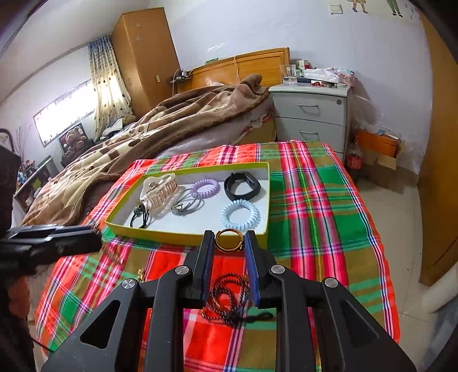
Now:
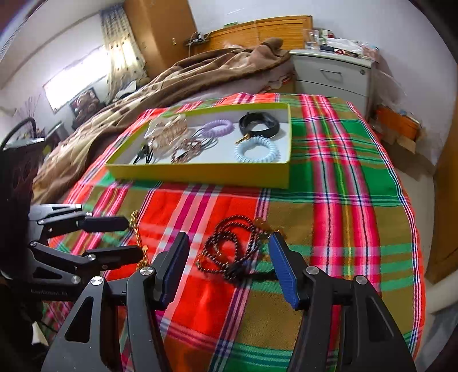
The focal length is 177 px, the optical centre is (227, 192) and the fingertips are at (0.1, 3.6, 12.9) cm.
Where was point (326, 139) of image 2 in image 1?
[302, 193]
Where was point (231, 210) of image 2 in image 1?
[223, 269]
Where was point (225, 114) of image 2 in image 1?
[211, 173]
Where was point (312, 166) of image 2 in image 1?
[289, 223]
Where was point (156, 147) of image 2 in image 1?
[151, 207]
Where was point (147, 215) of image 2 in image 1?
[153, 273]
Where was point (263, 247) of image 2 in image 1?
[251, 297]
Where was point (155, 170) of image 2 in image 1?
[153, 234]
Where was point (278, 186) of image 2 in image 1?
[259, 246]
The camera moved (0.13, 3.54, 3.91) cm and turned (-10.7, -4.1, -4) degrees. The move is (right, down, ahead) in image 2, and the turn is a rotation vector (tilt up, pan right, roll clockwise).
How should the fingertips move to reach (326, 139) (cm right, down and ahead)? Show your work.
In image 1: (302, 193)
Lens distortion: too large to triangulate
Estimated depth ≈ 20.6 cm
Right of the camera ≈ 13.4 cm
Down from the camera ≈ -7.2 cm
Offset = (right, down, depth) - fingertips = (13.4, -7.2, 20.6) - (0.1, 3.6, 12.9) = (13.3, -10.8, 7.7) cm
Between the fingers? no
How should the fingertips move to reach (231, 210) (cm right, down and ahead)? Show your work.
In image 1: (223, 269)
Lens distortion: too large to triangulate
Estimated depth ≈ 16.8 cm
Right of the camera = (x - centre x) * depth / focal length = (231 - 227) * 16.8 / 177 = 0.4 cm
Down from the camera = (y - centre y) * depth / focal length = (210 - 192) * 16.8 / 177 = 1.7 cm
Offset = (right, down, depth) - fingertips = (0.4, 1.7, 16.8) - (0.1, 3.6, 12.9) = (0.3, -1.9, 3.9) cm
Between the fingers? no
